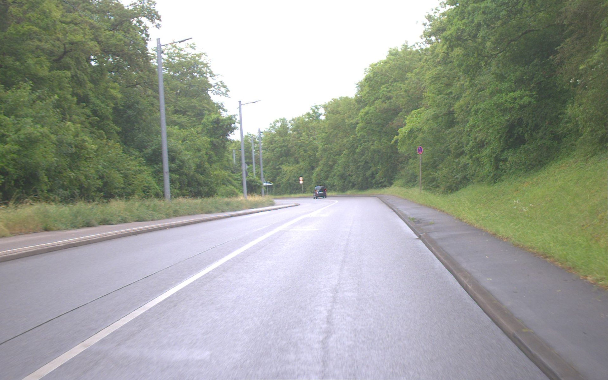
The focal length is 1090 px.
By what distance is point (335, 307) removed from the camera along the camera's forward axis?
12190mm

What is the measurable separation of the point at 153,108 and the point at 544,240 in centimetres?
5588

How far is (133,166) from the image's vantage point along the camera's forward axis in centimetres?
5986

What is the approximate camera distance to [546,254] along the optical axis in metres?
16.7

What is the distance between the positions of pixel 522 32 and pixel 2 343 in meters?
41.5

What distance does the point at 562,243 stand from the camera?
16.5 meters

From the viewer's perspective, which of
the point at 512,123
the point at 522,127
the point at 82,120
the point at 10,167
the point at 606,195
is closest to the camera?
the point at 606,195

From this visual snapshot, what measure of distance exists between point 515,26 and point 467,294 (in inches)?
1554

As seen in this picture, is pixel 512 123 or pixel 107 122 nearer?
pixel 512 123

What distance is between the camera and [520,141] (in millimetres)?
49395

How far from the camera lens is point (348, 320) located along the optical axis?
11112 mm

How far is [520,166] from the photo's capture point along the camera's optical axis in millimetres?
49205

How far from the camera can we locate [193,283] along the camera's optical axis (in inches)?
588

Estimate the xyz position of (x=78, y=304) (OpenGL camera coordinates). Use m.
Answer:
(-2.61, -1.38, -12.67)

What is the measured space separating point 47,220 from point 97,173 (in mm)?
18487

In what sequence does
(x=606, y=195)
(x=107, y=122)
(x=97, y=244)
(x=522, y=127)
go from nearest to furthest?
(x=97, y=244) → (x=606, y=195) → (x=522, y=127) → (x=107, y=122)

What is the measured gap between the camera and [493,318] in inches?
436

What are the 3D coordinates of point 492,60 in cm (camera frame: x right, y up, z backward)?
(865, 563, -4916)

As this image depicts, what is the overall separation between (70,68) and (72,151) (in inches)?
635

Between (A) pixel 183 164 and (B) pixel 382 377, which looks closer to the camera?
(B) pixel 382 377

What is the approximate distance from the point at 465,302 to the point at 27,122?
32.2 meters

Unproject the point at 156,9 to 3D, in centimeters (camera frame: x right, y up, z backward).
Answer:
(-958, 1155, -7167)

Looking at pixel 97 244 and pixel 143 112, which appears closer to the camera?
pixel 97 244
